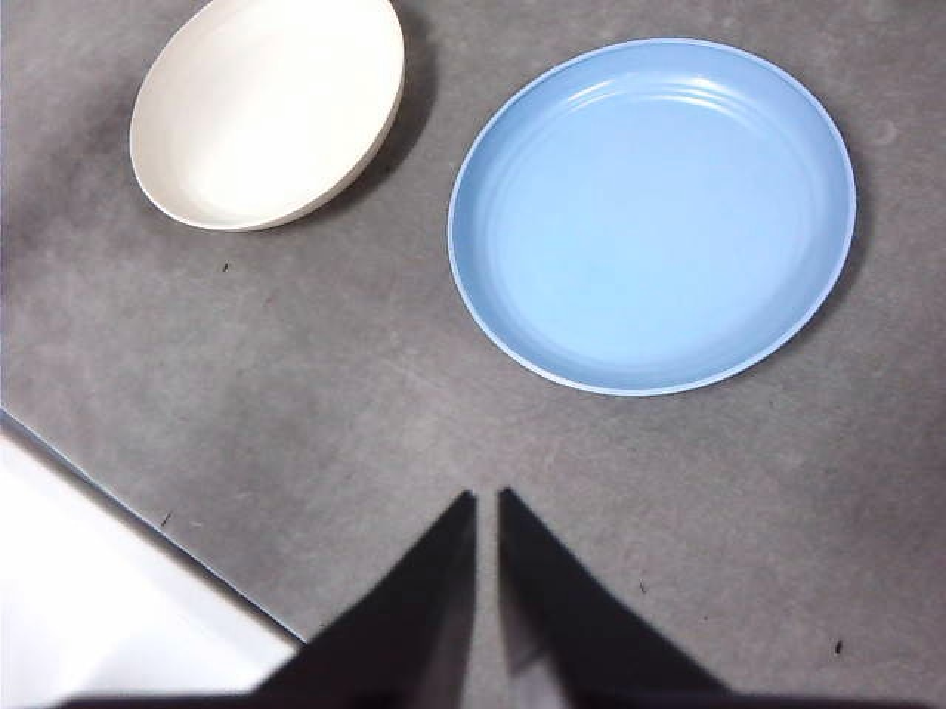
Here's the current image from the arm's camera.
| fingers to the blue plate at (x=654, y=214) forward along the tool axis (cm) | 25.4 |
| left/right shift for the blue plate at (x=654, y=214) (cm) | right by 9.0 |
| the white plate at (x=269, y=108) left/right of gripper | left |
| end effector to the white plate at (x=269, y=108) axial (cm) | 37.7 |
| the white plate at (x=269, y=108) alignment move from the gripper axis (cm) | left by 14.5, up by 6.2 |
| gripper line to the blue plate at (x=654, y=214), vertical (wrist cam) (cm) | up by 1.2 |
